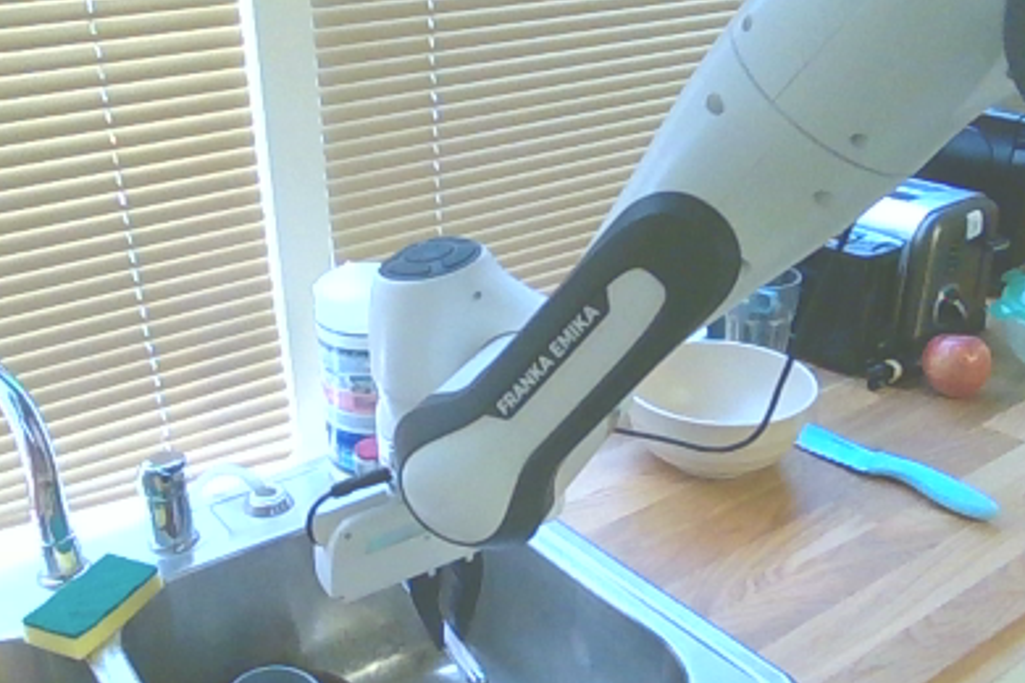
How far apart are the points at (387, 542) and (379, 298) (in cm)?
19.1
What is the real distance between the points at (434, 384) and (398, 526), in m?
0.132
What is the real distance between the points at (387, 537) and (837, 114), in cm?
43.5
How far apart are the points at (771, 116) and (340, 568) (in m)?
0.434
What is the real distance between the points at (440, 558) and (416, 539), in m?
0.032
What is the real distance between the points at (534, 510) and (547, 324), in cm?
11.4
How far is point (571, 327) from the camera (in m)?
0.506
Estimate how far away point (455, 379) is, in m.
0.602
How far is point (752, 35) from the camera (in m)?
0.456
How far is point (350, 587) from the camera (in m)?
0.748
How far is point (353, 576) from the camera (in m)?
0.745
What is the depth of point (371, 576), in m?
0.753
